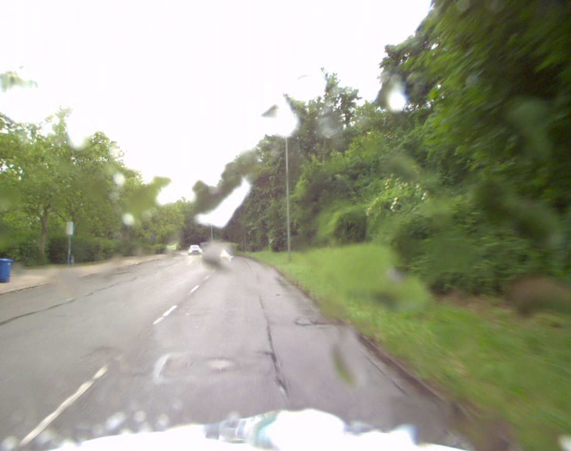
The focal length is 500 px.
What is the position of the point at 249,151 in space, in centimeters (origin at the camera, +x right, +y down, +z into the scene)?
(-513, -982, 6848)

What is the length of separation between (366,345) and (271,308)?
4542mm

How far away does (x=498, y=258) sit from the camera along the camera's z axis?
9225mm

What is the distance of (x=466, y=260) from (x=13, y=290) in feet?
54.4

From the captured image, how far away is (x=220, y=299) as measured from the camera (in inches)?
544

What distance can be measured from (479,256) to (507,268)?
0.60 m

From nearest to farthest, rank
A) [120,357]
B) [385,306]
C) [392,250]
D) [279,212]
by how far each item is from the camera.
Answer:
[120,357]
[385,306]
[392,250]
[279,212]

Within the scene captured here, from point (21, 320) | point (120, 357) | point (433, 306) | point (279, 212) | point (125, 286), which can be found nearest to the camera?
point (120, 357)

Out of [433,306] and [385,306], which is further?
[385,306]

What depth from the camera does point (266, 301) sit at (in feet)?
42.9

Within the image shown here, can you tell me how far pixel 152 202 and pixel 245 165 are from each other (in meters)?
14.2

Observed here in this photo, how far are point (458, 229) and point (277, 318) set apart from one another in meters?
4.06

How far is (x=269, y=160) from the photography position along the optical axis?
211 feet

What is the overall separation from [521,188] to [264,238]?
50861 mm

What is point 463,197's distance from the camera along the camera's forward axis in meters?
12.4

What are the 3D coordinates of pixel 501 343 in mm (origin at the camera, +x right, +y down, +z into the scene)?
(2222, 1226, 5470)

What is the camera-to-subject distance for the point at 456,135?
8246 mm

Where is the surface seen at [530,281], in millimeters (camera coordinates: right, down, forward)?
(3798, 878, 8278)

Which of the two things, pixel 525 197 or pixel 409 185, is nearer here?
pixel 525 197

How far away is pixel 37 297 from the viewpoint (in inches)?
605

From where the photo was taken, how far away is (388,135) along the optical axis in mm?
48497

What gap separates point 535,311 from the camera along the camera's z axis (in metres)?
7.75

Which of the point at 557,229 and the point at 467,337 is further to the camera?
the point at 557,229
